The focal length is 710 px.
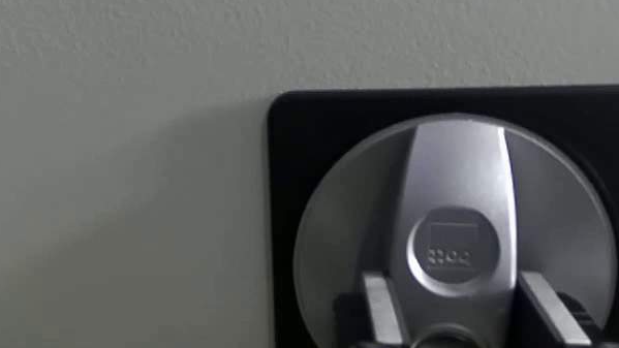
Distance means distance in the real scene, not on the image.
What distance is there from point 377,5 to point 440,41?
0.019 meters

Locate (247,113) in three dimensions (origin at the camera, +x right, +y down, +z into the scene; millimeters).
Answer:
(-17, -17, 199)

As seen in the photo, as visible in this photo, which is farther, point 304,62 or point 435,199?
point 304,62

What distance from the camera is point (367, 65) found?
194 millimetres

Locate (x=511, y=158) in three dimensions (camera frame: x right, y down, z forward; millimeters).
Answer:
(49, -4, 172)

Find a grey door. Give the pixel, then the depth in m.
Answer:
(25, 174), 0.208 m

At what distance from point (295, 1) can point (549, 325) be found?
0.351ft

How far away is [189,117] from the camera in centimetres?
20.1

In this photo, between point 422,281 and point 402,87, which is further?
point 402,87

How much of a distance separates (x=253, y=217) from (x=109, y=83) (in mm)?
55

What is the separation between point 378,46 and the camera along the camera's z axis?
19.3 centimetres

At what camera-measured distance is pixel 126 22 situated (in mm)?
200

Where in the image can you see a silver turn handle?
[457, 174]

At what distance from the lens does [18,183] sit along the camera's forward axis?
208 mm

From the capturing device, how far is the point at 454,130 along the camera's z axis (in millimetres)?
172

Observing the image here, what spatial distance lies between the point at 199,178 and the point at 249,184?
14mm

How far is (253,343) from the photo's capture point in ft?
0.671

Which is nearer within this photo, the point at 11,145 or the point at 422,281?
the point at 422,281

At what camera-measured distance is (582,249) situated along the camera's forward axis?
0.563 feet
